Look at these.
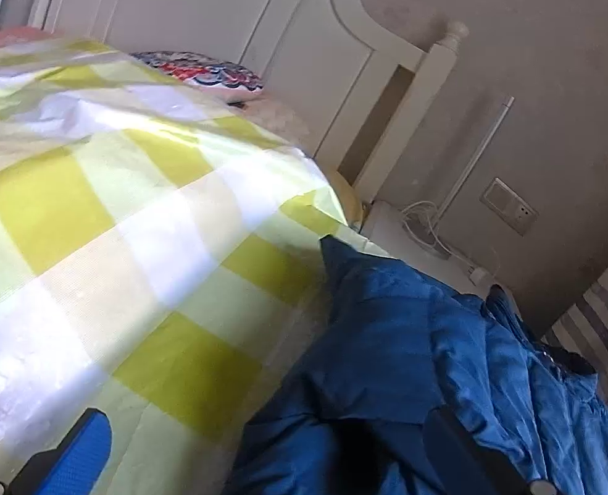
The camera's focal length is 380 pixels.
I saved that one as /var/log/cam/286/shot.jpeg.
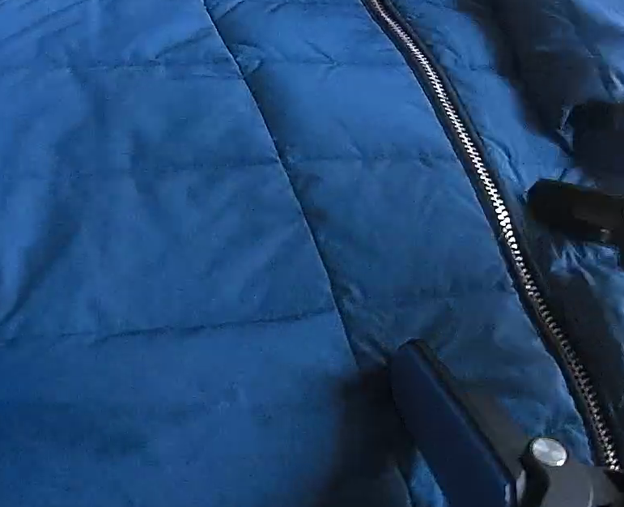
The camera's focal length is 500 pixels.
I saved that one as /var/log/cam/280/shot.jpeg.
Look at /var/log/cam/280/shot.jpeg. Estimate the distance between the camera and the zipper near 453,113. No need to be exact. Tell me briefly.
Around 19 centimeters.
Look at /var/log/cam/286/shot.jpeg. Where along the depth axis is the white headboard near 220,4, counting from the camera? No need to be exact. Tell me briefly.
94 centimeters or so.
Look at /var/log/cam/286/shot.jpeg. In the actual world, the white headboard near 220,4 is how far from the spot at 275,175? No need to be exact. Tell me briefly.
approx 91 centimeters
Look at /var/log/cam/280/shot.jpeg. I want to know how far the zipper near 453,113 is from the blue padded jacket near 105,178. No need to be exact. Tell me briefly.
About 13 centimeters.
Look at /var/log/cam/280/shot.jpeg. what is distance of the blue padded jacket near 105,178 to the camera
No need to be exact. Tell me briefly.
About 13 centimeters from the camera.
